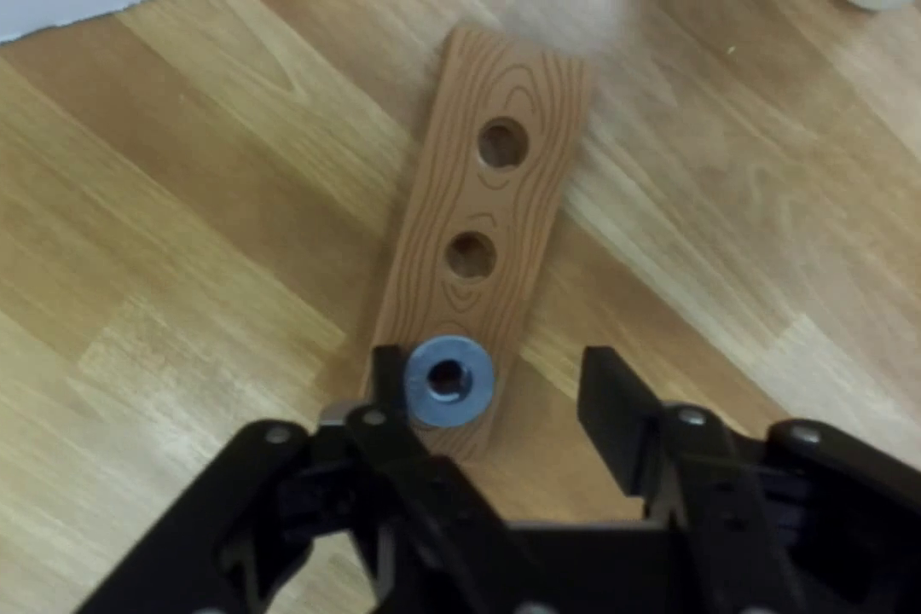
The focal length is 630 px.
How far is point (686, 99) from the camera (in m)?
0.175
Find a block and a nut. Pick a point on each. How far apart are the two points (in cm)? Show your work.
Block: pixel (487, 200), depth ≈ 16.9 cm
Nut: pixel (448, 413), depth ≈ 17.5 cm
Gap in the image plane ≈ 5.9 cm
Depth gap = 17.5 - 16.9 = 0.6 cm
Total distance = sqrt(gap in the image plane^2 + depth gap^2) = sqrt(5.9^2 + 0.6^2) = 5.9 cm
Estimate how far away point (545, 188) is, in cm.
17.0
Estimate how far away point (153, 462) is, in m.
0.178
